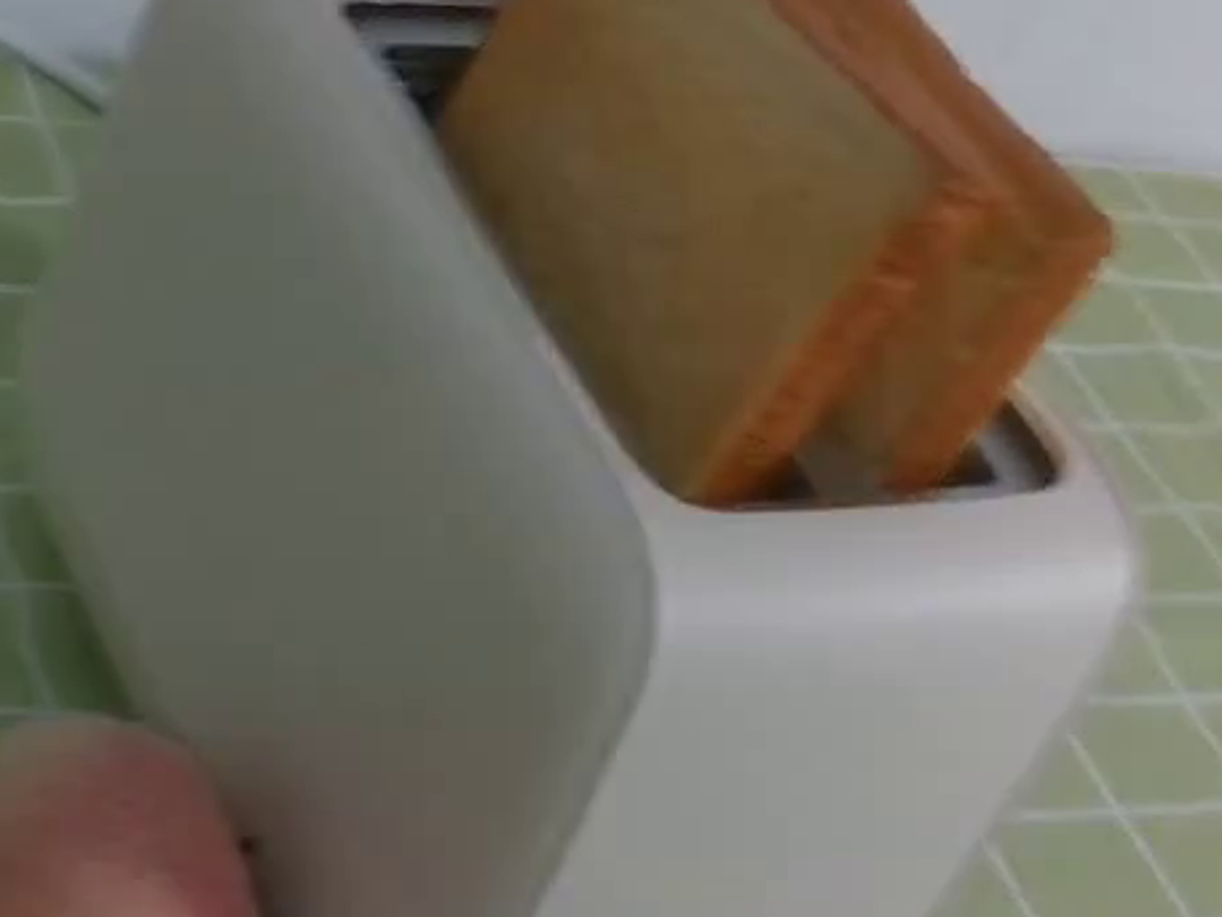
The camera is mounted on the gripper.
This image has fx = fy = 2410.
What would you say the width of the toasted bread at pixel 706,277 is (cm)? 6.9 cm
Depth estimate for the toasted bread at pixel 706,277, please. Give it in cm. 40.2 cm
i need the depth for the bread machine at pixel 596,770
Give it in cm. 38.3 cm
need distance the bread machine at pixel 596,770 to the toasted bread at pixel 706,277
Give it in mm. 86 mm
